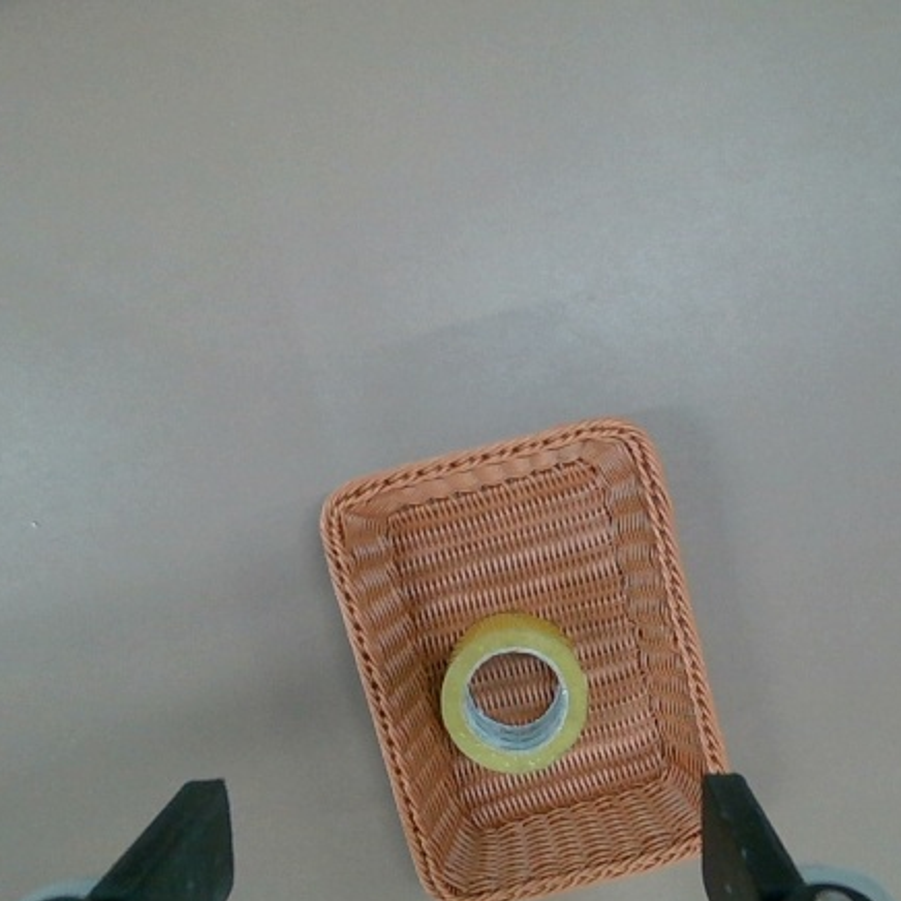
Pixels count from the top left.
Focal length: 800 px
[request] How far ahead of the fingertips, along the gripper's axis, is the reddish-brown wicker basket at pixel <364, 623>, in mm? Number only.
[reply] 412
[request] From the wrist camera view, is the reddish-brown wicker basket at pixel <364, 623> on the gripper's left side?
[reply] Yes.
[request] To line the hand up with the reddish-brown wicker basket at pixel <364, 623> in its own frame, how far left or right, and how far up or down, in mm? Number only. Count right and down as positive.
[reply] [-98, 78]
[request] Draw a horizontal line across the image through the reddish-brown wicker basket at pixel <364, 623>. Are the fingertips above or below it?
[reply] Below.
